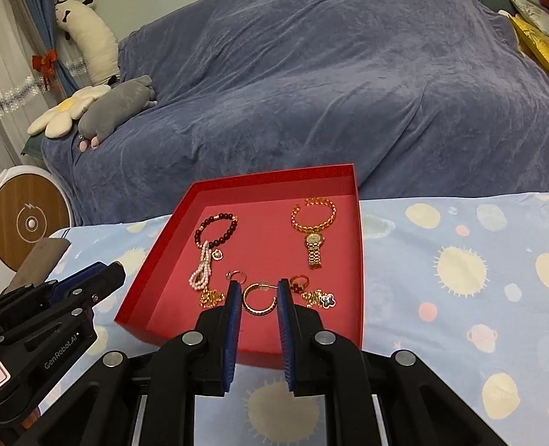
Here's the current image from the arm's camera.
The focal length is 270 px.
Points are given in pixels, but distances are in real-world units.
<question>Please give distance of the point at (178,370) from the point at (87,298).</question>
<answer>My estimate is 10.7 cm.</answer>
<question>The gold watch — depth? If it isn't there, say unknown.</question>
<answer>I'd say 29.2 cm.</answer>
